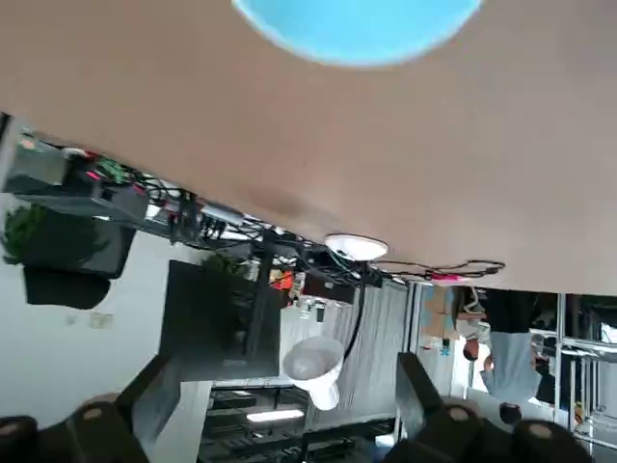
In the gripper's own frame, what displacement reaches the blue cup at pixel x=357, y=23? 35 millimeters to the right, 168 millimeters up, 88 millimeters forward.
